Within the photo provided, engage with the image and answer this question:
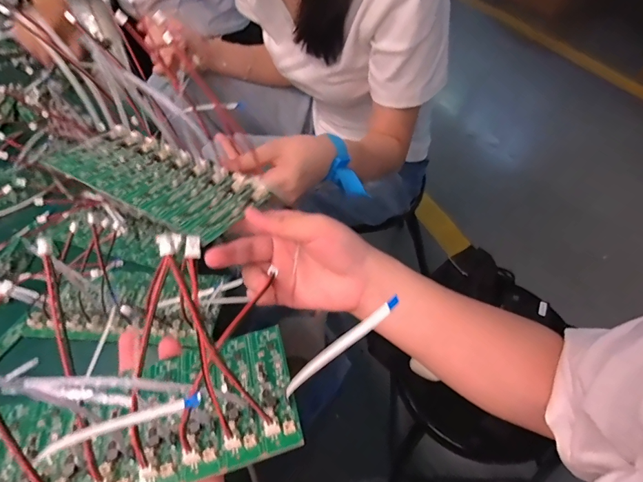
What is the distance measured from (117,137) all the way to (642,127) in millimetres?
1824

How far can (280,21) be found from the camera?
58.7 centimetres

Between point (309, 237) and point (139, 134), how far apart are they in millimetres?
214

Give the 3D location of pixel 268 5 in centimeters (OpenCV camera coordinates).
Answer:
(-7.6, -34.4, 57.7)

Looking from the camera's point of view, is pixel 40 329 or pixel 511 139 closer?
pixel 40 329

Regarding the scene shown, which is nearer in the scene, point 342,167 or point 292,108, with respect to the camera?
point 342,167

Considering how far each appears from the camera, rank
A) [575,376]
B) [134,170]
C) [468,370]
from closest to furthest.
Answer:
[575,376] → [468,370] → [134,170]

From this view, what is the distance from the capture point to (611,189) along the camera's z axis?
1.53 m

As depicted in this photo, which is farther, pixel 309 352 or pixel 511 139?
pixel 511 139

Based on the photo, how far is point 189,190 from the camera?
13.19 inches

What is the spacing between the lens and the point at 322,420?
3.041 ft

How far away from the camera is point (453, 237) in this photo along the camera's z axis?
1.36 m

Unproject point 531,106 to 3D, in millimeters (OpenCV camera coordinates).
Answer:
(865, -556, 1531)

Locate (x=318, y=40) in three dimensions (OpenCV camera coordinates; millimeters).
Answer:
(-3, -268, 524)

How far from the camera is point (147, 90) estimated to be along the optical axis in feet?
1.00

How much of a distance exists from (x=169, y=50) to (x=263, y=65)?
174 millimetres

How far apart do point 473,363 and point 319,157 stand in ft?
0.77

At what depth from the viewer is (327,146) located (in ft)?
1.33

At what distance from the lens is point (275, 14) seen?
0.58 m

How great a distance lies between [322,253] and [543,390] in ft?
0.71

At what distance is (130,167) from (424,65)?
1.154 feet

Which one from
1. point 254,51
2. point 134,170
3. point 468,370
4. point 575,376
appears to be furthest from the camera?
point 254,51

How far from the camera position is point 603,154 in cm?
149.4
